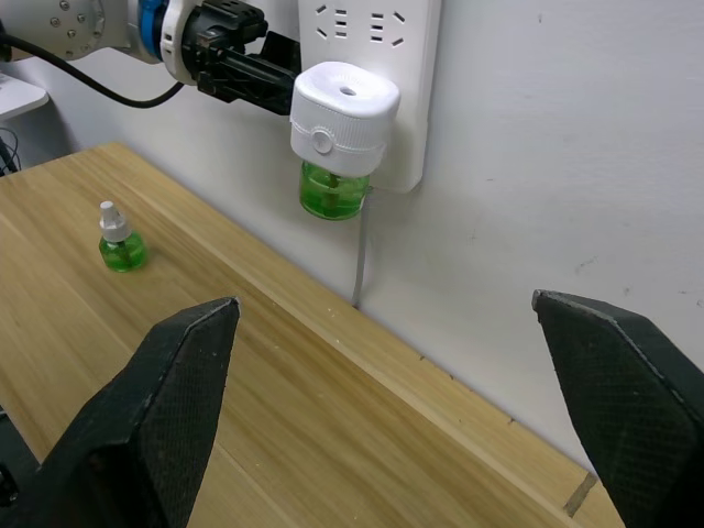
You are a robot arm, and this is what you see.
* **distance the point at (474, 480) to the point at (196, 438) (meters):** 0.322
* **camera depth of the point at (196, 438) (meters):** 0.075
* **estimated depth of the point at (505, 459) (meters):** 0.350
* **Distance (the point at (505, 459), the point at (454, 270)) (meters):** 0.160
* **dist the point at (388, 118) to the point at (477, 120) (meters):** 0.064
* **the point at (454, 270) camera distance (meters):** 0.358
* **the point at (388, 118) depth (meters):** 0.253
